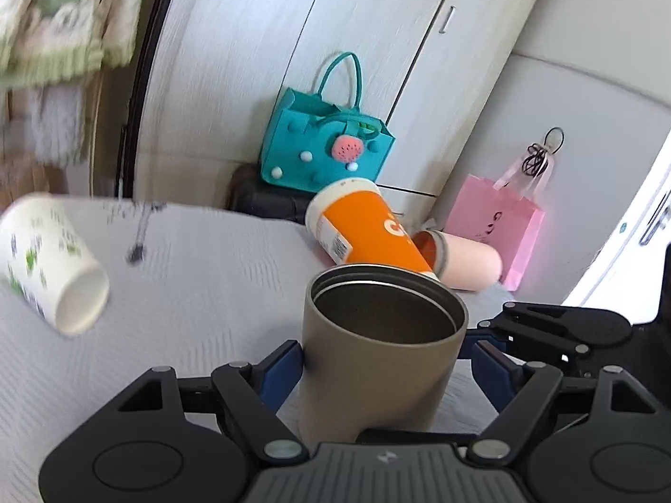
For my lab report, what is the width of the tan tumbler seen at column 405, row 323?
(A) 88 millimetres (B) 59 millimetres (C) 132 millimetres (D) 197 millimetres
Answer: B
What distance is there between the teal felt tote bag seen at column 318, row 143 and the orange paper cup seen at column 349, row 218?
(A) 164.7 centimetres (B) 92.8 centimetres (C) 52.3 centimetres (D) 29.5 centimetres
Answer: C
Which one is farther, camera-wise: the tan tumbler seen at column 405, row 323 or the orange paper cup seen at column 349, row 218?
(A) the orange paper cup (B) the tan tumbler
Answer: A
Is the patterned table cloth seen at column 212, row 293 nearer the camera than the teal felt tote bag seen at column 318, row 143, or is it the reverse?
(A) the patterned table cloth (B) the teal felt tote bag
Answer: A
